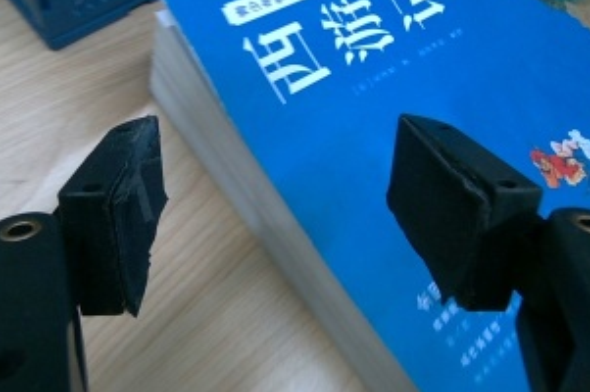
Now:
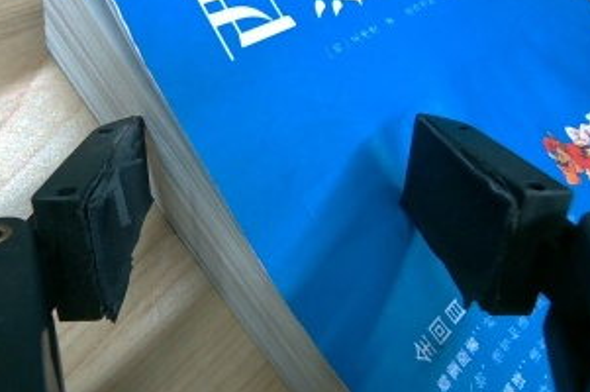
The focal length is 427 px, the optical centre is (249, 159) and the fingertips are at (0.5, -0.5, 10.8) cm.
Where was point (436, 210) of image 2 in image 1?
[416, 209]
